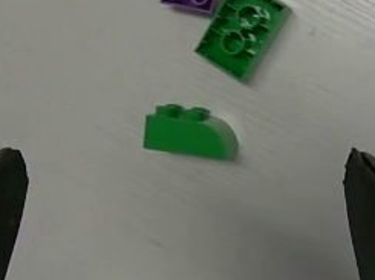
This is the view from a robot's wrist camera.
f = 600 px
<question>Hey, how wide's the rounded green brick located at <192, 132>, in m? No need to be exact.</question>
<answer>About 0.03 m.</answer>
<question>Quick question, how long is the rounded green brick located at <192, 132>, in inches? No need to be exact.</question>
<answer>About 2 in.</answer>
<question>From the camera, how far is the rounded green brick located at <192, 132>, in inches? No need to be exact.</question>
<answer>About 13 in.</answer>
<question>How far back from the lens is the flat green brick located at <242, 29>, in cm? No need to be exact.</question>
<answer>About 33 cm.</answer>
